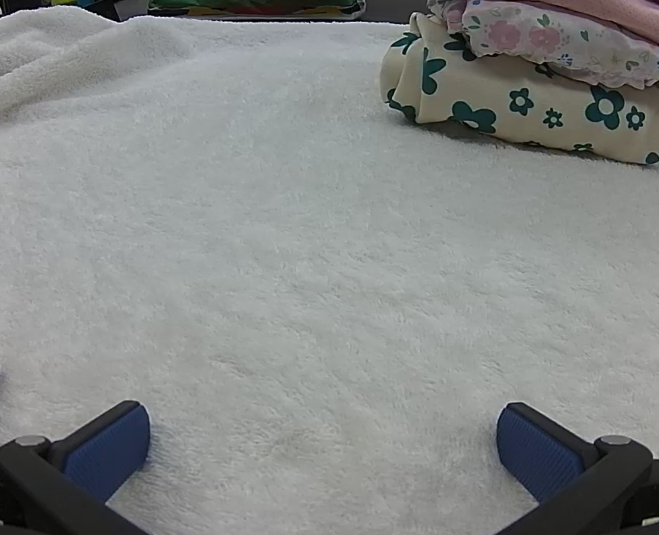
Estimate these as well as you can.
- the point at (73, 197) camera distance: 25.8cm
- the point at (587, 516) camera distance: 6.3cm
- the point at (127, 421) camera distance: 12.2cm
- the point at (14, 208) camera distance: 25.0cm
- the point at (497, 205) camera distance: 25.4cm
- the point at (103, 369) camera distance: 16.8cm
